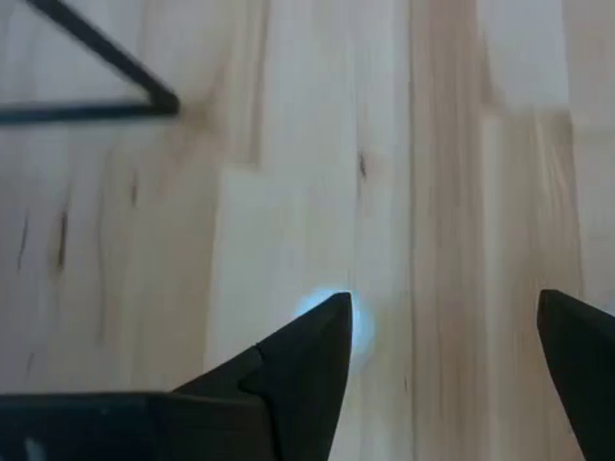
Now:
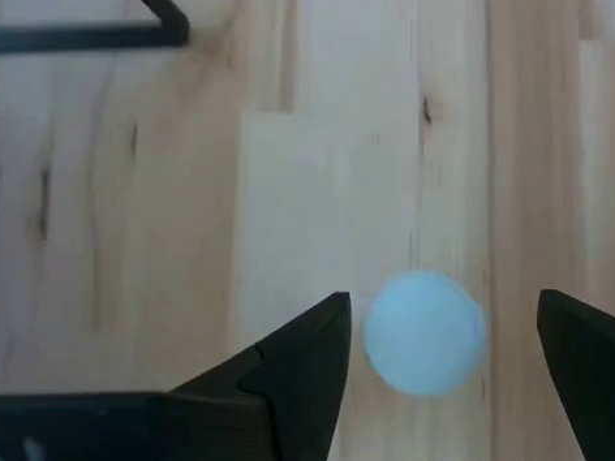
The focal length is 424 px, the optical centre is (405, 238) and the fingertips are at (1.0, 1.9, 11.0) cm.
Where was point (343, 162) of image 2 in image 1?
[298, 206]
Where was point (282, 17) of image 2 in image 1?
[253, 93]
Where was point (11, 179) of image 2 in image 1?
[35, 225]
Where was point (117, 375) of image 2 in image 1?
[115, 381]
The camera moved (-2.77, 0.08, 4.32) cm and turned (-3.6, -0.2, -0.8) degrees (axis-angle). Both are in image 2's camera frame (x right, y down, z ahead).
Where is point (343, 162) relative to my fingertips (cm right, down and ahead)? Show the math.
Same point in image 1: (298, 206)
Lens distortion: small
Without the rotation = (298, 206) rotated by (3.6, 0.2, 0.8) degrees = (299, 178)
Parallax in x = 299 - 343 = -44 px
Pixels from centre = 299 - 405 = -106 px
Depth = (focal length * move right - pixels from centre * move ahead) / parallax = (424 * (-2.77) - (-106) * 4.32) / (-44) = (-1174.48 - (-457.92)) / (-44) = -716.56 / (-44) = 16.3 cm
Right of the camera = (x - centre x) * depth / focal length = (343 - 405) * 16.3 / 424 = -2.4 cm
Down from the camera = (y - centre y) * depth / focal length = (162 - 238) * 16.3 / 424 = -2.9 cm
From the fingertips = (right, down, depth) - fingertips = (-2.4, -2.9, 16.3) - (1.0, 1.9, 11.0) = (-3.4, -4.8, 5.3) cm
If I closed now, would that point be between the fingertips? no
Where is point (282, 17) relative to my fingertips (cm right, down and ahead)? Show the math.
Same point in image 1: (253, 93)
Lens distortion: small
Without the rotation = (253, 93) rotated by (3.6, 0.2, 0.8) degrees = (253, 61)
Parallax in y = 61 - 17 = 44 px
Pixels from centre = 61 - 238 = -177 px
Depth = (focal length * move down - pixels from centre * move ahead) / parallax = (424 * 0.08 - (-177) * 4.32) / 44 = (33.92 - (-764.64)) / 44 = 798.56 / 44 = 18.1 cm
Right of the camera = (x - centre x) * depth / focal length = (282 - 405) * 18.1 / 424 = -5.3 cm
Down from the camera = (y - centre y) * depth / focal length = (17 - 238) * 18.1 / 424 = -9.4 cm
From the fingertips = (right, down, depth) - fingertips = (-5.3, -9.4, 18.1) - (1.0, 1.9, 11.0) = (-6.3, -11.3, 7.1) cm
If I closed now, would that point be between the fingertips? no
